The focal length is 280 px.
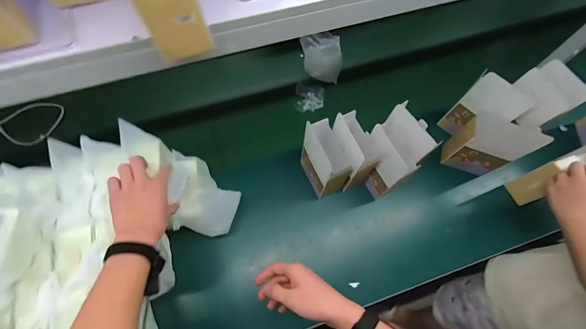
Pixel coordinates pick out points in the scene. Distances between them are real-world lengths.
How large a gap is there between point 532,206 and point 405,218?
12.42 inches

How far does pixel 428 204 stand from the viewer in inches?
30.75

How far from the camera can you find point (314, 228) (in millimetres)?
724

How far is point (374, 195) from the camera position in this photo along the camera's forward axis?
76.5 centimetres

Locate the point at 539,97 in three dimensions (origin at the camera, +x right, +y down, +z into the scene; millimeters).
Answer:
(575, -157, 658)

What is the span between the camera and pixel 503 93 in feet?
2.056

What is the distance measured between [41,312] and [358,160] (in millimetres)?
607

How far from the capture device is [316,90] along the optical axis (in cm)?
89.6

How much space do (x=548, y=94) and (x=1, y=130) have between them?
1.386m

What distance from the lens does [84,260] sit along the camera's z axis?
0.484 meters

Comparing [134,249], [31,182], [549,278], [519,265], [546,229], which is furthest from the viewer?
[546,229]

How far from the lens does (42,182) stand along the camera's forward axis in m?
0.521

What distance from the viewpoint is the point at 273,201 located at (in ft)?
2.416

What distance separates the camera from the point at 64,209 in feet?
1.670

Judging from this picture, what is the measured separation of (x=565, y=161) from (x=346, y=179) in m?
0.472

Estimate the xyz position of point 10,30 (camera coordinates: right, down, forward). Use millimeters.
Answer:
(-331, -158, 331)

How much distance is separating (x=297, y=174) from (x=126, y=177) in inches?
15.98

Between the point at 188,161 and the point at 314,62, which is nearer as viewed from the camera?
the point at 188,161

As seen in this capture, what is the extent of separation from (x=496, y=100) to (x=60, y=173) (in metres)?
0.921

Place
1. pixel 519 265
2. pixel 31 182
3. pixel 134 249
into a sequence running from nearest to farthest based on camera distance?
pixel 134 249, pixel 31 182, pixel 519 265

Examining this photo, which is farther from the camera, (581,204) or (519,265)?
(519,265)

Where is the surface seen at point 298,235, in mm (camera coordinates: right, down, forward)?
(15, 181, 714)

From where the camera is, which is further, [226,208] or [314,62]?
[314,62]
